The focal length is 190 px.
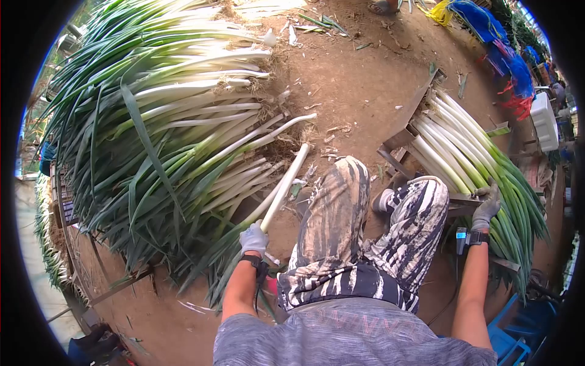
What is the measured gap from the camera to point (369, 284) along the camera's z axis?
0.321 m

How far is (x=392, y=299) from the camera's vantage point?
0.306 metres

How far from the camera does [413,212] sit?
1.107ft

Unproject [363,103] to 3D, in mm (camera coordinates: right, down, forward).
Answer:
(263, -363, 712)

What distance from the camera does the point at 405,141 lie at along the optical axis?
1.486ft

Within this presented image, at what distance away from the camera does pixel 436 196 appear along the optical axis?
0.984 ft

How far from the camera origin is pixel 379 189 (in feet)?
2.344

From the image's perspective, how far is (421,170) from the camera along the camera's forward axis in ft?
2.284

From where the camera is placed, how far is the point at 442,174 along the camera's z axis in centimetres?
43.0

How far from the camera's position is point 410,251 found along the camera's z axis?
33.4cm
